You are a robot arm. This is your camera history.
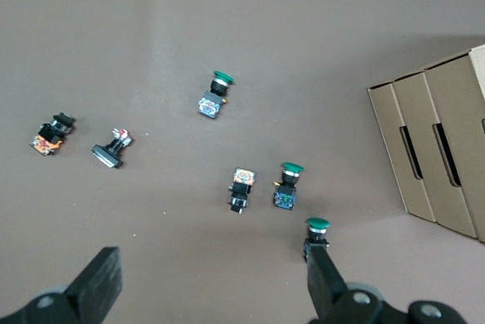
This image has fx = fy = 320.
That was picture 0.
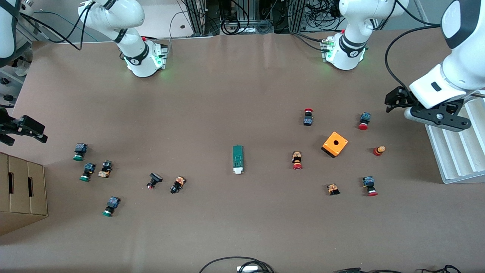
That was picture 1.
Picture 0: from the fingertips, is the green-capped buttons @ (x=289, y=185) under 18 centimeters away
No
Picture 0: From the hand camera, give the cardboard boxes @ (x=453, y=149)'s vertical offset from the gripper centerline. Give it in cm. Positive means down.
-2.2
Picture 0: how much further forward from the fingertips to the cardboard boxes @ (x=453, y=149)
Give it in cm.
24.6
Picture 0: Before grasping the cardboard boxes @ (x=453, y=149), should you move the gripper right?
Yes
